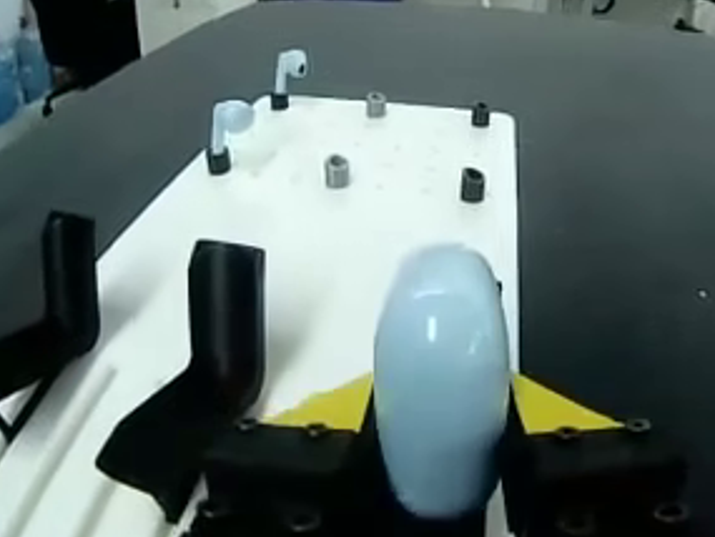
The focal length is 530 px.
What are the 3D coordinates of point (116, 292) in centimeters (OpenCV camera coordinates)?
(-8.9, 1.2, 18.2)

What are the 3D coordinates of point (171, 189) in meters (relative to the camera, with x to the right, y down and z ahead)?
(-0.089, -0.034, 0.238)

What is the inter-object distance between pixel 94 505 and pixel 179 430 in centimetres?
3.6

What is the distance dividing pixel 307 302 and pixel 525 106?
9.07 inches

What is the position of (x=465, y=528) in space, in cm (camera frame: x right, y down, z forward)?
(1.7, 4.7, 8.5)

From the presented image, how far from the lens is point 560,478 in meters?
0.070

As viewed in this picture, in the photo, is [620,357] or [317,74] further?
[317,74]

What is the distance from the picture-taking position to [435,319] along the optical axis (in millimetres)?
79

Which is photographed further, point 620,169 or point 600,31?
point 600,31

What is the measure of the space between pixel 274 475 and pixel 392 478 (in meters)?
0.022

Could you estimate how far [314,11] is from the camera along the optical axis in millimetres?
576

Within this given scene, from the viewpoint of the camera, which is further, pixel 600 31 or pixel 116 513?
pixel 600 31

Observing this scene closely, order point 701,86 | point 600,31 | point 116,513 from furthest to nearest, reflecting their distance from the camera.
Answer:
point 600,31 > point 701,86 > point 116,513

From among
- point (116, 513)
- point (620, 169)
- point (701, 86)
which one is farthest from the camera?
point (701, 86)

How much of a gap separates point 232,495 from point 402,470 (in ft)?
0.092

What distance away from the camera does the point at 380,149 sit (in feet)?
0.860

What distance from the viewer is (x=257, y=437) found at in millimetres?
86

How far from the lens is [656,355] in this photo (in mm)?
157

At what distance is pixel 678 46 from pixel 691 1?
2.680 meters

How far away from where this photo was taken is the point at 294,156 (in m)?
0.259

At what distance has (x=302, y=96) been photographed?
13.67 inches

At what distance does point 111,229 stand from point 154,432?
0.468 ft

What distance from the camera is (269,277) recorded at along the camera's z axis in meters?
0.188
